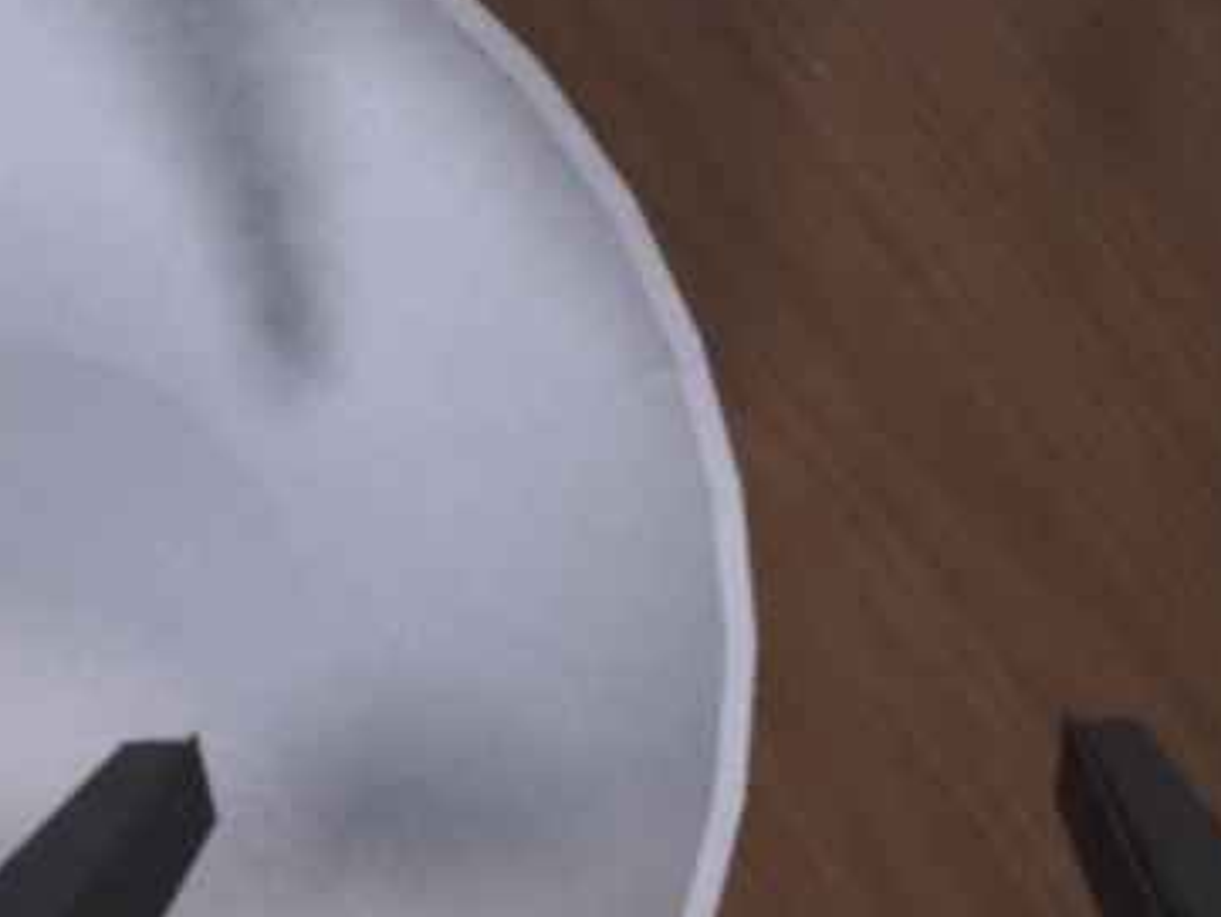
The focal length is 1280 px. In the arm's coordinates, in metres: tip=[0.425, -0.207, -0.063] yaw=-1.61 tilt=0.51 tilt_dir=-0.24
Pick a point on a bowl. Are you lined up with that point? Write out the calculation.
Bowl: at (160, 458)
Going straight down, the gripper lands at: (628, 752)
Gap right in the image ≈ -0.060 m
Gap up in the image ≈ 0.038 m
Image right, in the arm's axes = (cos(yaw), sin(yaw)) = (cos(-1.61), sin(-1.61)) = (-0.039, -0.999)
Image up, in the arm's axes = (-sin(yaw), cos(yaw)) = (0.999, -0.039)
Move = gap right × image right + gap up × image up = -0.060 × (-0.039, -0.999) + 0.038 × (0.999, -0.039) = (0.040, 0.058) m
New position = tip + move = (0.425, -0.207) + (0.040, 0.058) = (0.465, -0.149) m
Length of the move = √(0.040² + 0.058²) = 0.070 m
Lined up (within 0.02 m)? 0.070 ≥ 0.02, so no
